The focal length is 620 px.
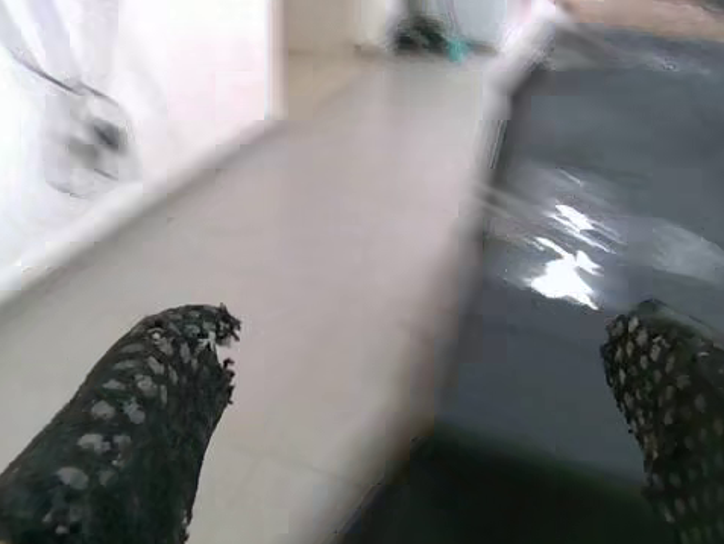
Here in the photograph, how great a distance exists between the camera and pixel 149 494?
0.217ft

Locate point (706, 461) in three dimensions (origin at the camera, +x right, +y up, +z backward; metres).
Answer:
(0.042, -0.023, -0.073)

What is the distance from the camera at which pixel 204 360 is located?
87 millimetres

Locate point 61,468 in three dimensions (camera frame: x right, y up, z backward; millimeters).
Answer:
(-29, -19, -59)

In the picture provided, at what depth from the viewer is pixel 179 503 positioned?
0.073 m

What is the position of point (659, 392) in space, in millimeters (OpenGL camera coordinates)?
(41, -17, -83)

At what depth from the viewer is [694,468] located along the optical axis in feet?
0.247

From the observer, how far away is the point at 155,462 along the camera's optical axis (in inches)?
2.69

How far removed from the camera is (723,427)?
0.070 meters

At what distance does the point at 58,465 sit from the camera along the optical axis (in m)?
0.060

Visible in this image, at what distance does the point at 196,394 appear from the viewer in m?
0.083

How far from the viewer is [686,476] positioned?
76mm
